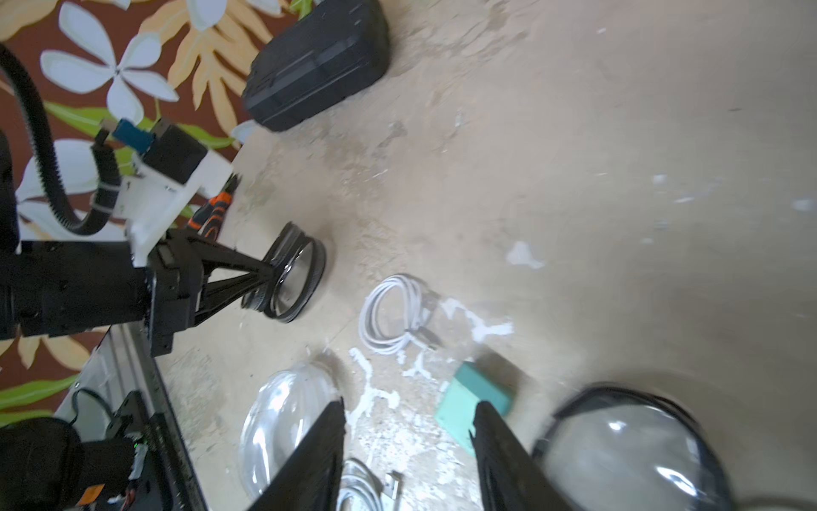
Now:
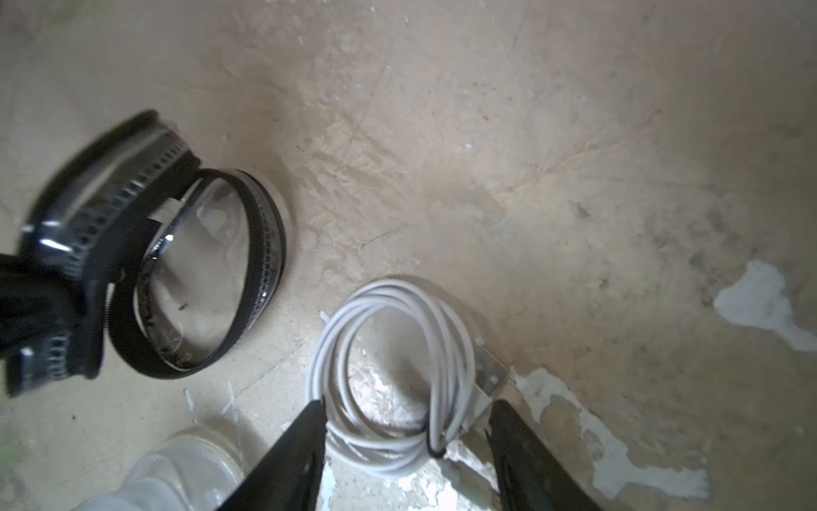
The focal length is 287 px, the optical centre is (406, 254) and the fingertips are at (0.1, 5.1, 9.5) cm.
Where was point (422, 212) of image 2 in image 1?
[404, 248]
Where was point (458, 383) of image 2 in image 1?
[414, 303]
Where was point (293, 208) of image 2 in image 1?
[354, 258]
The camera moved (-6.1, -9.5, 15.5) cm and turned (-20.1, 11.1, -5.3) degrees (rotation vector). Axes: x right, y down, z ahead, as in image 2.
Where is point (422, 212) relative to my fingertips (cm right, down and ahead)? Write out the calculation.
Match in image 1: (404, 248)
Lens distortion: small
Corrected for the turn = (404, 248) rotated by (20.1, -11.1, 5.3) degrees = (350, 138)
Parallax in y = 138 − 212 = -74 px
Pixels from centre = 138 − 254 = -116 px
Depth = (focal length × move down − pixels from centre × move ahead) / parallax = (287 × (-9.5) − (-116) × 15.5) / (-74) = (-2726.5 − (-1798)) / (-74) = -928.5 / (-74) = 12.5 cm
Right of the camera = (x − centre x) × depth / focal length = (422 − 406) × 12.5 / 287 = 0.7 cm
Down from the camera = (y − centre y) × depth / focal length = (212 − 254) × 12.5 / 287 = -1.8 cm
From the fingertips = (right, down, depth) − fingertips = (0.7, -1.8, 12.5) − (0.1, 5.1, 9.5) = (0.6, -6.9, 3.0) cm
Between the fingers? no
